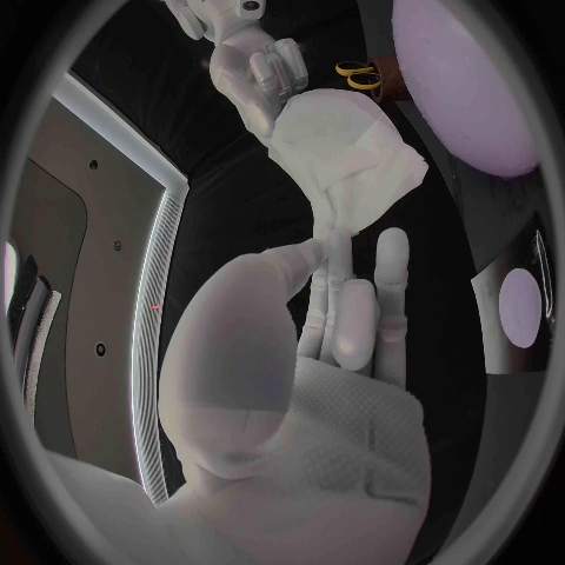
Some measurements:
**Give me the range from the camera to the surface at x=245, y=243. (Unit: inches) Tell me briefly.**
Around 33.5 in.

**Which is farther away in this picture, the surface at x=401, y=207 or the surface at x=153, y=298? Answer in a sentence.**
The surface at x=153, y=298 is more distant.

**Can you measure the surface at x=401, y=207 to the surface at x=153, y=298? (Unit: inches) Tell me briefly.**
Close to 65.0 in.

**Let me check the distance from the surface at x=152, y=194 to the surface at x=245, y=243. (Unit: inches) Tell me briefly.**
roughly 39.4 in

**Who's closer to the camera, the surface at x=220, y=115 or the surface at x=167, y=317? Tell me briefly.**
The surface at x=220, y=115.

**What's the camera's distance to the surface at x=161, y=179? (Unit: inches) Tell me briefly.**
Around 41.6 in.

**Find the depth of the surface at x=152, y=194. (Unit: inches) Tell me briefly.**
Approximately 39.4 in.

